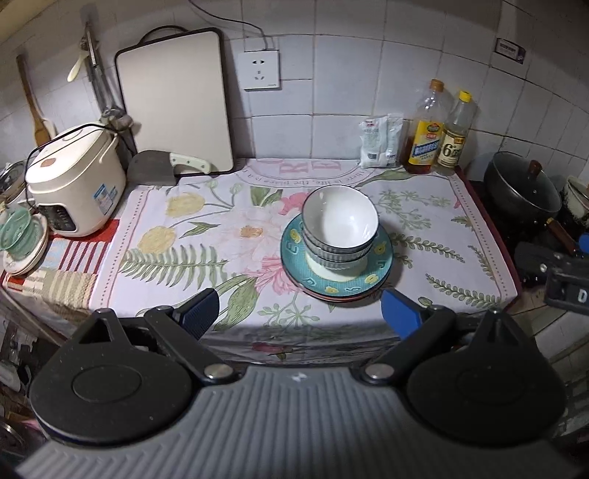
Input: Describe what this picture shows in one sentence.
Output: A black gripper is held in front of a kitchen counter with a floral cloth, where bowls are stacked on patterned plates, with a rice cooker, a cleaver, a white cutting board and bottles around them.
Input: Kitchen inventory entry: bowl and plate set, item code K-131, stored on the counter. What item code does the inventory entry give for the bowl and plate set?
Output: The item code is K-131.
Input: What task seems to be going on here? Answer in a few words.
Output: Stacking bowls and plates
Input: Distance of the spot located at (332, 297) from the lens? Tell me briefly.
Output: About 412 mm.
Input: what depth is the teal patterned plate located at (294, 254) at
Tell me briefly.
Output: Roughly 479 mm from the viewpoint.
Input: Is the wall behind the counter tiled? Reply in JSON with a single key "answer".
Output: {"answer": "yes"}
